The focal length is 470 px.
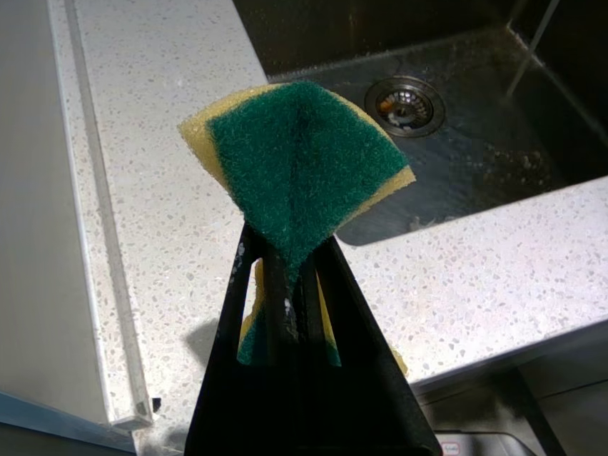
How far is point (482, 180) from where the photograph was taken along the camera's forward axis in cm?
64.7

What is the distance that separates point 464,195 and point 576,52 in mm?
224

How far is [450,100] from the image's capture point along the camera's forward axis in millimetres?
711

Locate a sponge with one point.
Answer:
[297,154]

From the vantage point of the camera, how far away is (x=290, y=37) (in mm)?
657

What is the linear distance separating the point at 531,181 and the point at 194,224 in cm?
50.1

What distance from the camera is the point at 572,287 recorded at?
32.3 cm

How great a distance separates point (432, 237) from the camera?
331 millimetres

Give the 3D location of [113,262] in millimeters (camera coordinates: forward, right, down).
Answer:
(274, -119, 21)

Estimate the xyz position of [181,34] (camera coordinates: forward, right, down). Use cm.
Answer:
(42.0, -11.4, -17.9)

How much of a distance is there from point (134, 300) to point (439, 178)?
47.6 centimetres

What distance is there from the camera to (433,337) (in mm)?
297

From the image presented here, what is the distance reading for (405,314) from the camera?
30.2 cm

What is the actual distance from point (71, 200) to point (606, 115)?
64.1cm

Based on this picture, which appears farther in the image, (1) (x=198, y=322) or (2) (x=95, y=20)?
(2) (x=95, y=20)

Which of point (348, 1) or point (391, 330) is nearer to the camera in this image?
point (391, 330)

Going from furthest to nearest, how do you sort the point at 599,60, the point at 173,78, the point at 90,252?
the point at 599,60 → the point at 173,78 → the point at 90,252

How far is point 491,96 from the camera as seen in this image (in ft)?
2.34
